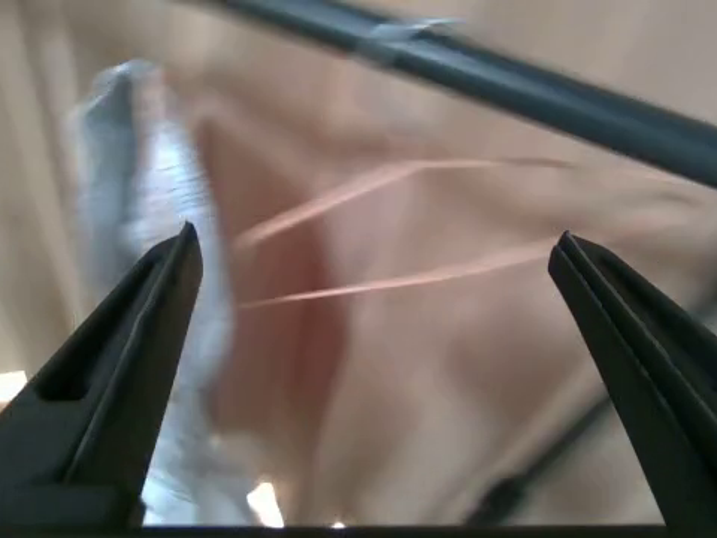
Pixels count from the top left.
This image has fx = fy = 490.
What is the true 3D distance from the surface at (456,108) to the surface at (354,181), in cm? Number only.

12.8

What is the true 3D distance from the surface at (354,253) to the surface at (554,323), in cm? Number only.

24.9

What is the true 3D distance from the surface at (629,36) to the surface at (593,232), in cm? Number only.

18.7

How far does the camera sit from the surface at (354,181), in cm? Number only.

50.5

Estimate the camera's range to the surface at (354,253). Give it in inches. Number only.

22.4

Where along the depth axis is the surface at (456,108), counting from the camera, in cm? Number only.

42.8

